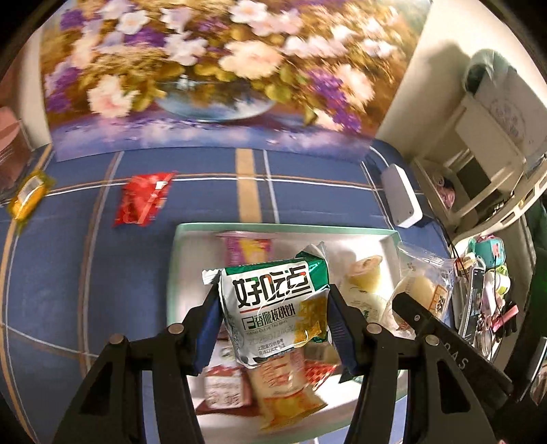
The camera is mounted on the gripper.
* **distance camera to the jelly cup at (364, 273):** 22 cm
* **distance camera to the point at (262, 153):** 31 cm
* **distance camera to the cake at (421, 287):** 14 cm
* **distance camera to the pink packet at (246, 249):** 20 cm
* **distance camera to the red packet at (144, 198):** 18 cm
